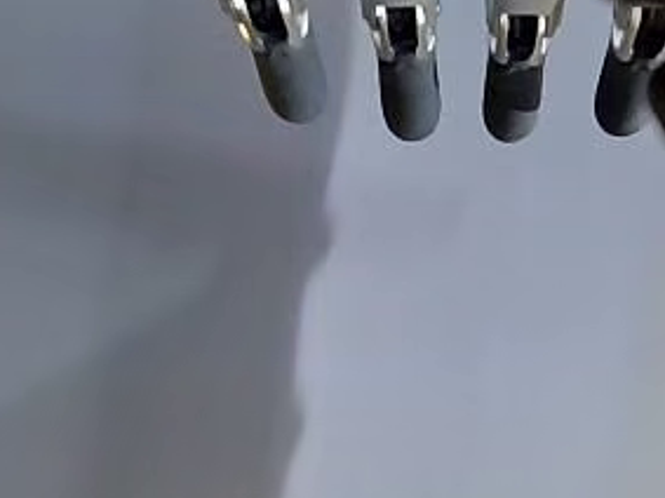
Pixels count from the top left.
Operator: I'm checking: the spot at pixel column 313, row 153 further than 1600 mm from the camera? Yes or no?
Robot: no
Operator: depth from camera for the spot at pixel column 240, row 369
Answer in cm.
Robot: 70.4 cm
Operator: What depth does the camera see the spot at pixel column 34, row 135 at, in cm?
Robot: 65.2 cm
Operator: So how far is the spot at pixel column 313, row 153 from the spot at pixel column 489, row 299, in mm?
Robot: 247 mm
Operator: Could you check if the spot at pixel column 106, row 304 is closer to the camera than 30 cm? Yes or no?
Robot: no
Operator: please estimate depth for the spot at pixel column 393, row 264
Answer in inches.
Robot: 29.2 in
